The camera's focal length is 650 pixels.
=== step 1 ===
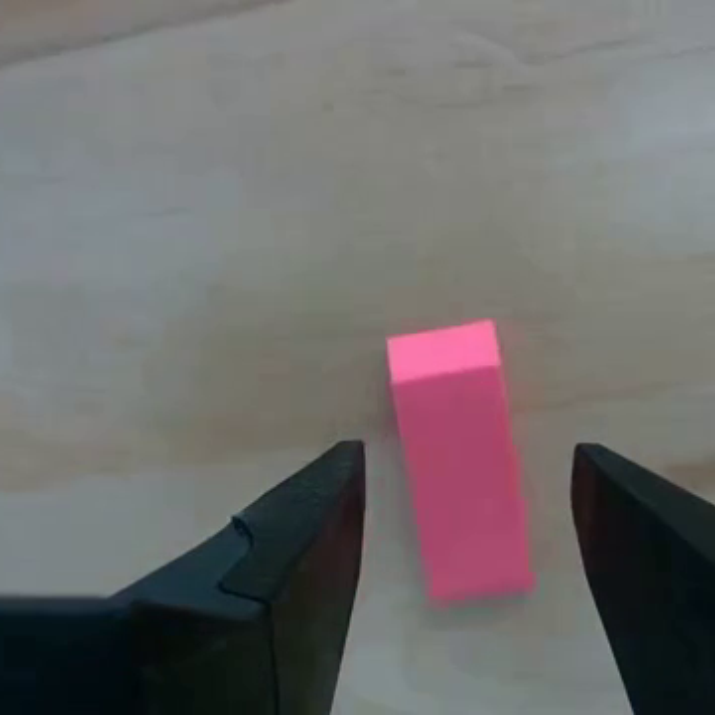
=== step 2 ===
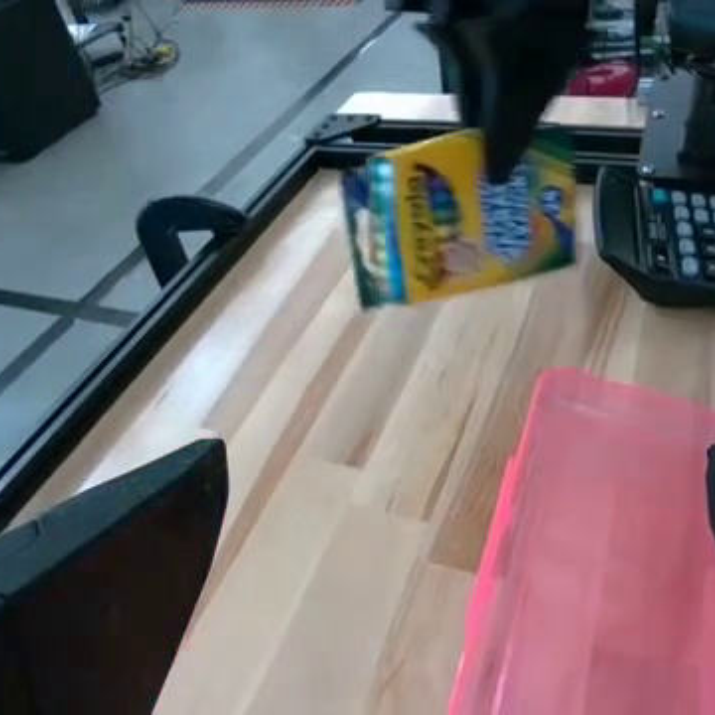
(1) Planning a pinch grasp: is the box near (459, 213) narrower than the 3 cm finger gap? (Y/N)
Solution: N
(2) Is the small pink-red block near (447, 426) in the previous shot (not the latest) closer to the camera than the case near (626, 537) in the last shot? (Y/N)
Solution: Y
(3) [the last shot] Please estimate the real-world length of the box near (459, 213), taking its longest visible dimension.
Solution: 10.1 cm
